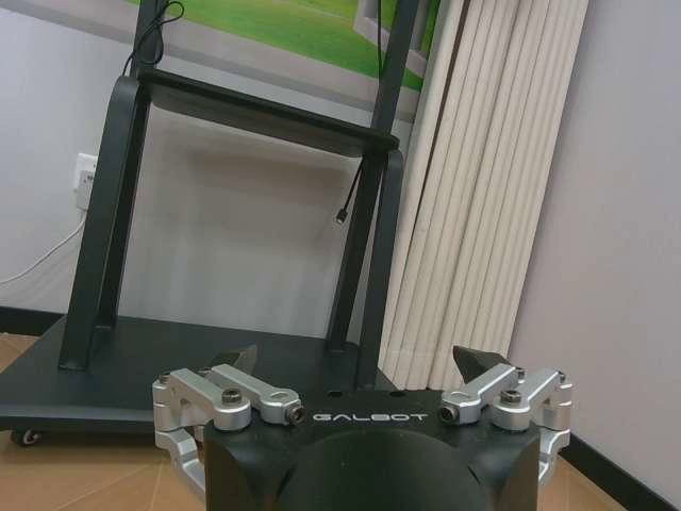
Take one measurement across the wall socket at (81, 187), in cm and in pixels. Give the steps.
Actual size ~ 12.0 cm
Edges: (78, 206), (87, 154)
Size in pixels = sqrt((87 - 78)**2 + (206 - 154)**2) = 53 px
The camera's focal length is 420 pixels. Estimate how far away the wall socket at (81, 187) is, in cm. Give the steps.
Distance from the camera = focal length * actual size / size in pixels = 420 * 12.0 / 53 = 95.1 cm
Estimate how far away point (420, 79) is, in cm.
108.8
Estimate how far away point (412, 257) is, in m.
1.00
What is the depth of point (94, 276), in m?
0.69
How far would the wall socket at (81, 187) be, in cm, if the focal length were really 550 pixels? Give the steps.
Distance from the camera = focal length * actual size / size in pixels = 550 * 12.0 / 53 = 124.5 cm
